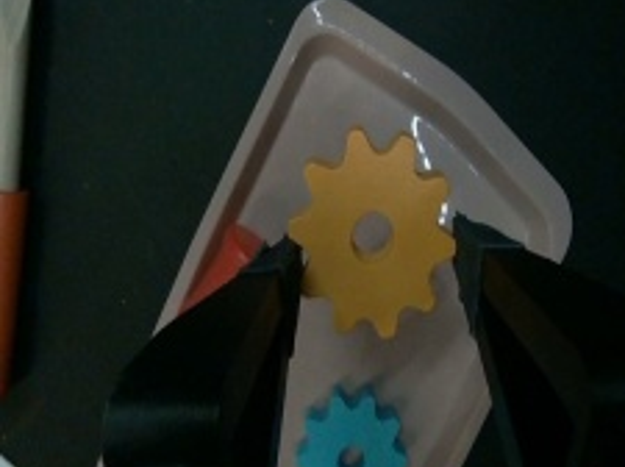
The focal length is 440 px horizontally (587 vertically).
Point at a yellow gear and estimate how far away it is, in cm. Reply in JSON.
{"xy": [373, 284], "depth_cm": 13.3}
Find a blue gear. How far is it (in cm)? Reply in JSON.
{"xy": [351, 462], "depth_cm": 20.7}
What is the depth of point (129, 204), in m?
0.203
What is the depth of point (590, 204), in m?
0.202
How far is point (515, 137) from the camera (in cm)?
19.3
